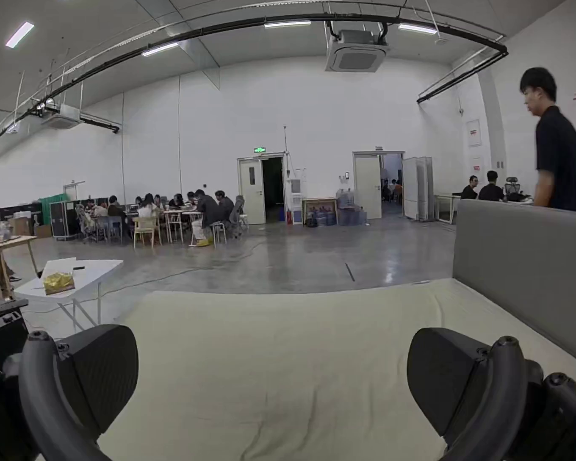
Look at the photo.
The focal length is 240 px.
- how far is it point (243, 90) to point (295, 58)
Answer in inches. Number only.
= 79.1
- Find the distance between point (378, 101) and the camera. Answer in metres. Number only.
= 6.564
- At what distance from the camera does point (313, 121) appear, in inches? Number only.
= 266.8
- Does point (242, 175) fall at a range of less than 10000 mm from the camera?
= yes
